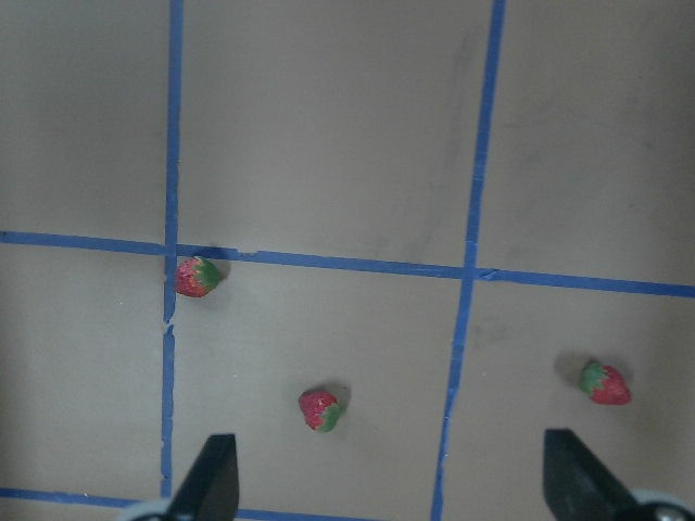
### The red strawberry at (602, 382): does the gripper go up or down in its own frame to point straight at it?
Down.

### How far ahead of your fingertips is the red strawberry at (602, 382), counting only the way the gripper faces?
23.7 centimetres.

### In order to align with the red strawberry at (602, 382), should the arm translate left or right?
Right.

